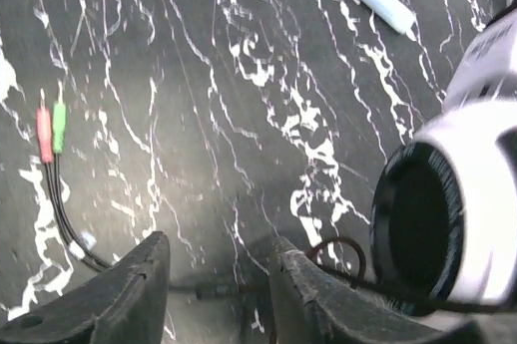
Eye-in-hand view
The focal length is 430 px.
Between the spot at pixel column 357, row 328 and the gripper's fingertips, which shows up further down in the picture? The spot at pixel column 357, row 328
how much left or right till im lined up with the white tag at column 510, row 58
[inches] right by 4.1
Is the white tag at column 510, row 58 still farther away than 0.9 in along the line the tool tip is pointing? Yes
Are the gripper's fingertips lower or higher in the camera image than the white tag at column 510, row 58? Lower
